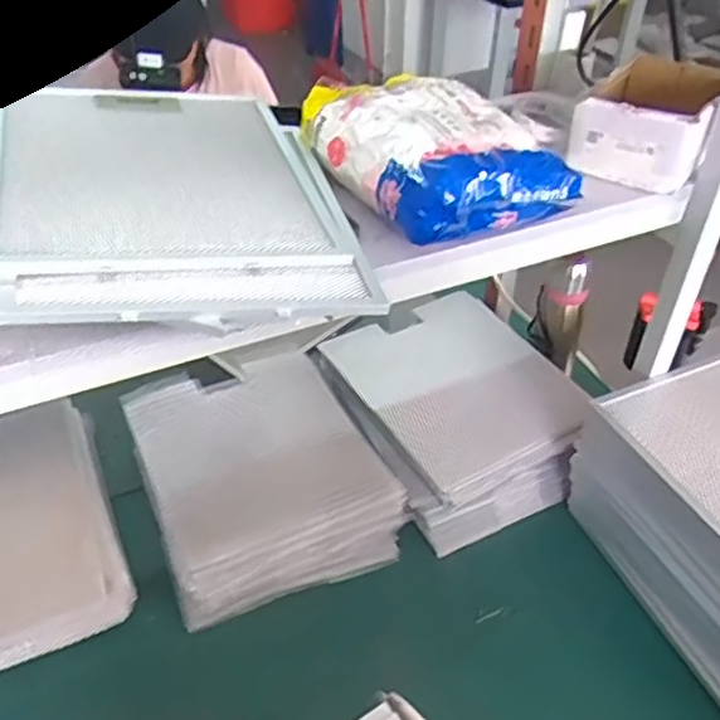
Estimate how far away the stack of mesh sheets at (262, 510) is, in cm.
98.7
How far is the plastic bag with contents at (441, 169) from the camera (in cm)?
72.0
